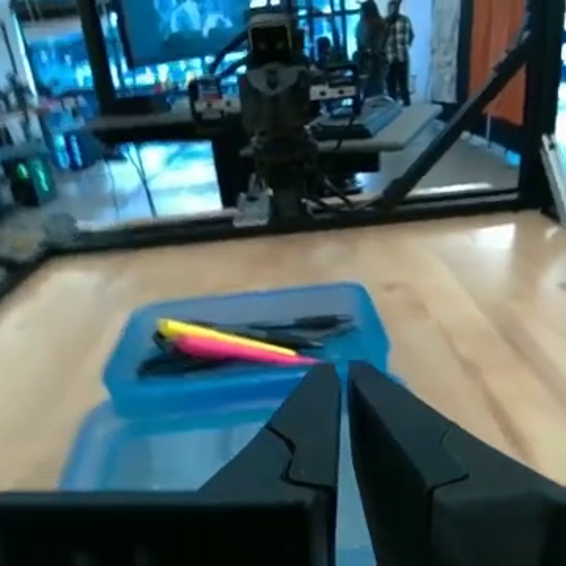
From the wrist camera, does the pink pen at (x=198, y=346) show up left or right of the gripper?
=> Left.
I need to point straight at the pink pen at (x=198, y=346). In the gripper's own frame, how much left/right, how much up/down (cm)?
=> 8.8 cm to the left, 14.1 cm down.
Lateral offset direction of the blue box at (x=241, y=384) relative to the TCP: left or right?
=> Left.
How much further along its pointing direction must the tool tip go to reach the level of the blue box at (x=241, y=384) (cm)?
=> About 22.4 cm.
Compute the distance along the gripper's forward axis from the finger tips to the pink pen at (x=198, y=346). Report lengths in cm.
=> About 29.9 cm.
